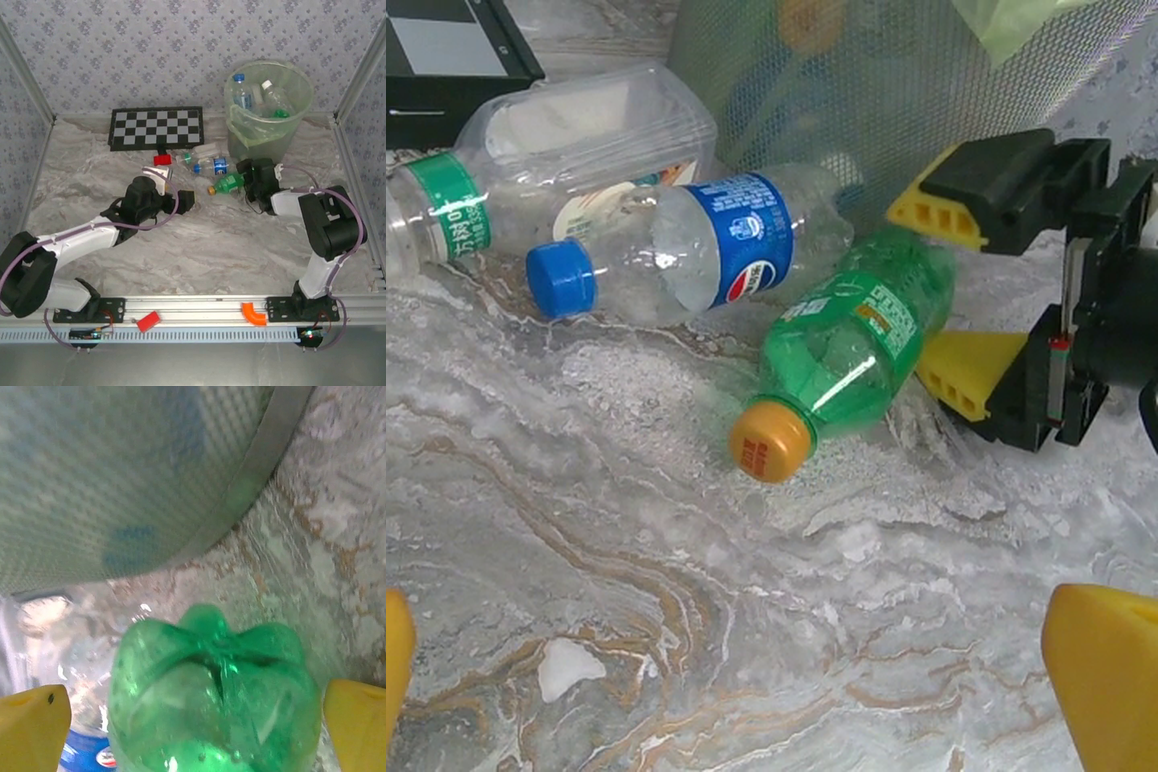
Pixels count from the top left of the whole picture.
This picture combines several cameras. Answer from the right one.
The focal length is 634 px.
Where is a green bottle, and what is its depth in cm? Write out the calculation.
Pixel: (853, 346)
Edges: (779, 318), (894, 394)
Span in the image = sqrt((894 - 779)^2 + (394 - 318)^2) = 138 px
Real span: about 5.9 cm
Distance from the camera = focal length * real span / span in the image = 634 * 5.9 / 138 = 27.1 cm
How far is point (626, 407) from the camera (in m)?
0.268
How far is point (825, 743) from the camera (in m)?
0.223
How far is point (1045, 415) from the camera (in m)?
0.279
